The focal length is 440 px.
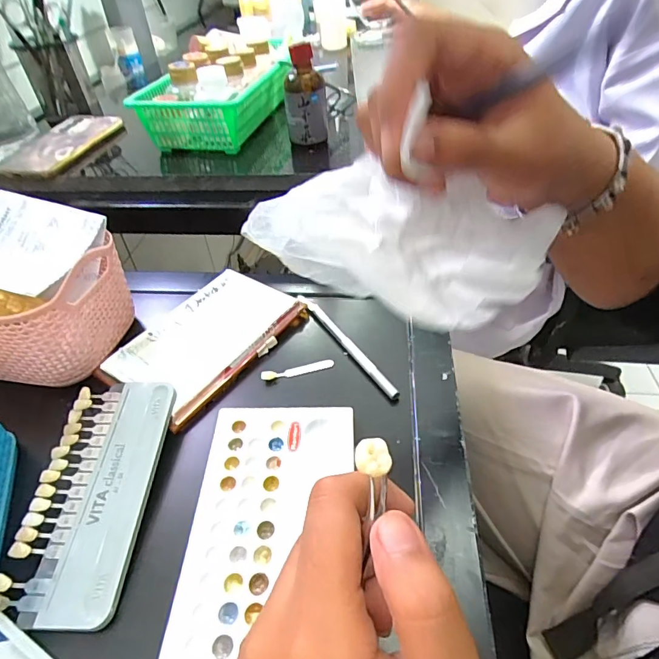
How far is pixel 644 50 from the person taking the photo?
43.8 cm

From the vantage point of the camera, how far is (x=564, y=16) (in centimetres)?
50.2

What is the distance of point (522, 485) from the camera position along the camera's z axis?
37.6 cm

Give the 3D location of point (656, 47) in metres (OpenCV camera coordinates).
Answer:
(0.320, -0.276, 0.432)

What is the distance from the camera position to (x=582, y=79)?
1.703 ft

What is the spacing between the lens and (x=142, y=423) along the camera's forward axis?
0.295m

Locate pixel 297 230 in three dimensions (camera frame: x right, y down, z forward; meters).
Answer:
(-0.019, -0.058, 0.260)

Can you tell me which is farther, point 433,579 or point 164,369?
point 164,369

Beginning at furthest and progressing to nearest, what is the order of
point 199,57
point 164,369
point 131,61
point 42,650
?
point 131,61 → point 199,57 → point 164,369 → point 42,650

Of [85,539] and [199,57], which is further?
[199,57]

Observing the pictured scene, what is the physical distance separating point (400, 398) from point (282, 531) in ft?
0.414

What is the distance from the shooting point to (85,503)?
262mm

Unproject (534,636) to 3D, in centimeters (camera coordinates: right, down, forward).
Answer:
(16.9, 25.3, 36.3)

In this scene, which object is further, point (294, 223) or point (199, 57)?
point (199, 57)

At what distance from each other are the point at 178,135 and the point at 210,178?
7.7cm

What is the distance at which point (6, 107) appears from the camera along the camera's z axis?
542 mm

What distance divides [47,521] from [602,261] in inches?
14.35

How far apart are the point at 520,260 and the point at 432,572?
171 millimetres

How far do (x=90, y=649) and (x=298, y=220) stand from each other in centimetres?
24.5

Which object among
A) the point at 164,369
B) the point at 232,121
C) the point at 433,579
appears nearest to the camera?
the point at 433,579

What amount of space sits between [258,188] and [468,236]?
0.943 feet

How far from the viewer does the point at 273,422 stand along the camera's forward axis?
299 millimetres

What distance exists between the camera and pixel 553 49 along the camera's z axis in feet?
1.756
